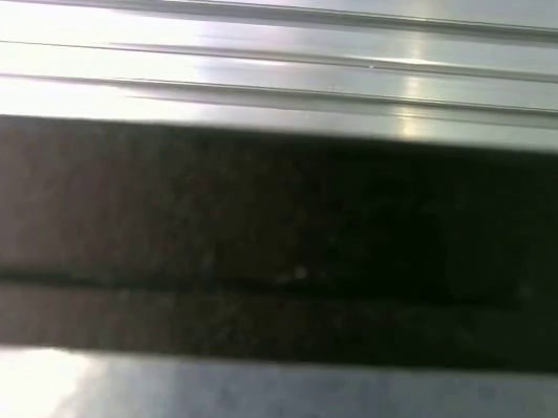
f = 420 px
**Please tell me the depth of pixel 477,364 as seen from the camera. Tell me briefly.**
That's 18.8 cm.

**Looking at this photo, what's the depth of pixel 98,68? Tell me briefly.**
Estimated at 18.9 cm.

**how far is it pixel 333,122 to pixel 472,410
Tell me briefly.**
Looks like 14.2 cm.

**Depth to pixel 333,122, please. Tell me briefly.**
It's 19.7 cm away.

